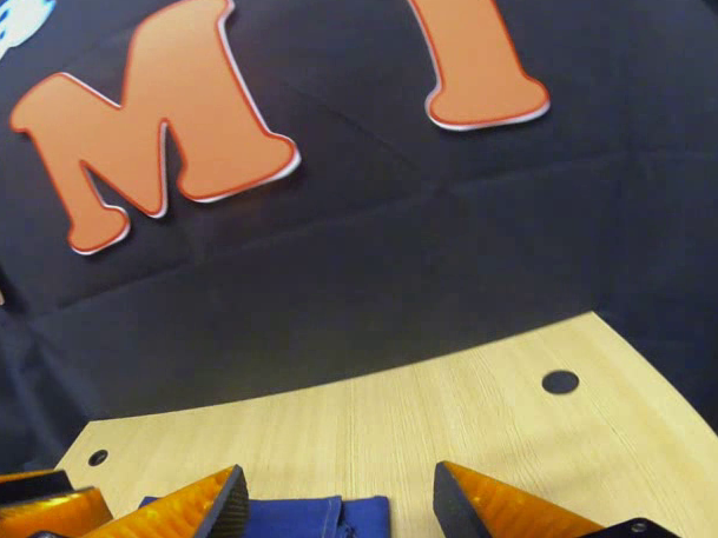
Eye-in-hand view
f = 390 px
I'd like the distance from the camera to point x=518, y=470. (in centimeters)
31.9 centimeters
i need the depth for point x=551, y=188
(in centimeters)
42.7 centimeters
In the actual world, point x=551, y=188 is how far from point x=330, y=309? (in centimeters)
34.6 centimeters
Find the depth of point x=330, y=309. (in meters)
0.508 meters
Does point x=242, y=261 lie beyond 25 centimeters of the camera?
yes
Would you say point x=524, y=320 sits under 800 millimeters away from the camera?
yes
